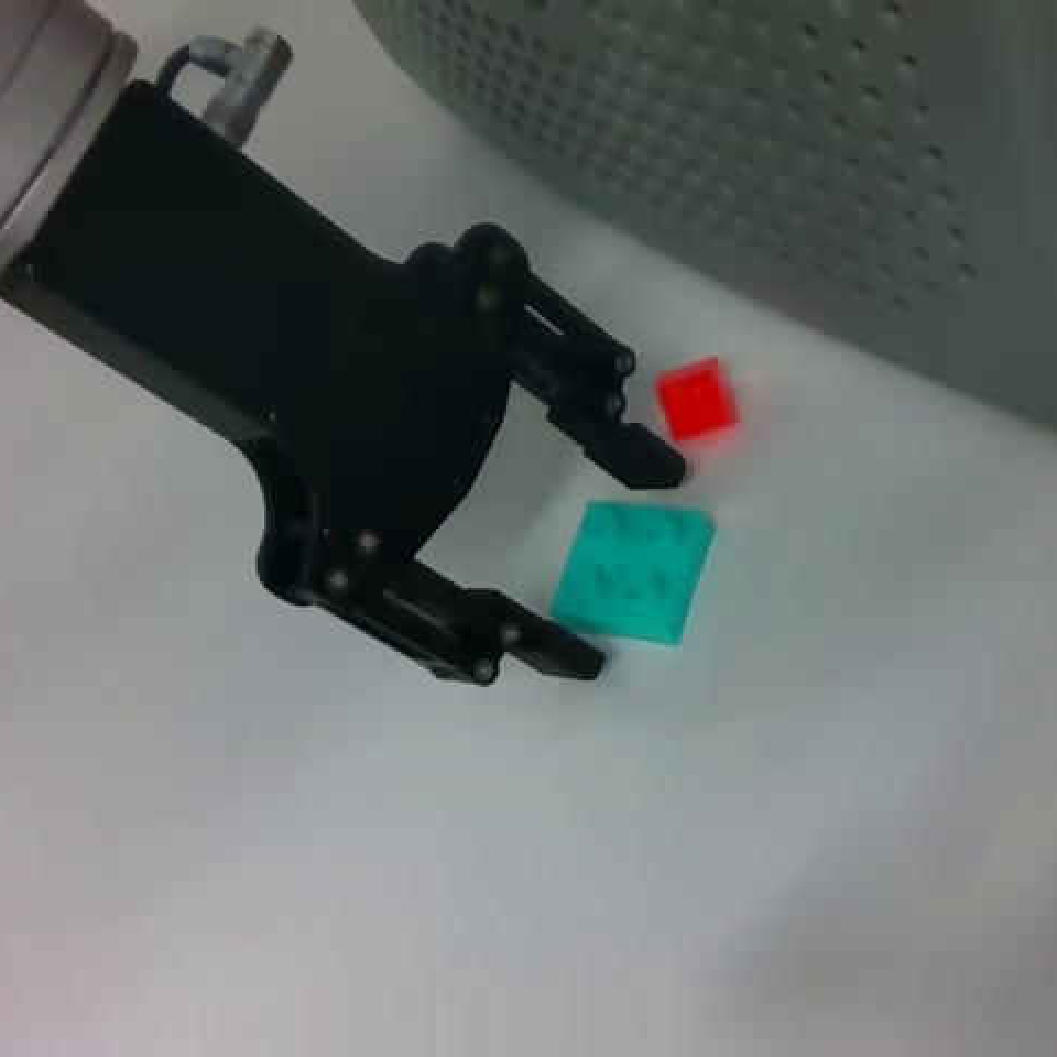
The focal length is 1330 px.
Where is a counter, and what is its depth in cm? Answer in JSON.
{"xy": [895, 837], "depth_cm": 26.5}
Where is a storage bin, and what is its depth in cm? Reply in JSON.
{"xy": [895, 177], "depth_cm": 24.2}
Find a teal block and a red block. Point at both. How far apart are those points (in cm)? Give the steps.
Teal block: pixel (633, 567), depth ~ 31.1 cm
Red block: pixel (696, 397), depth ~ 32.6 cm
Offset in the image plane ~ 4.4 cm
Depth offset = 32.6 - 31.1 = 1.5 cm
Distance = sqrt(offset in the image plane**2 + depth offset**2) = sqrt(4.4**2 + 1.5**2) = 4.6 cm
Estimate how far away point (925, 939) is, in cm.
25.3
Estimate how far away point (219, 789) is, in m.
0.346
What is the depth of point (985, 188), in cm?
22.5
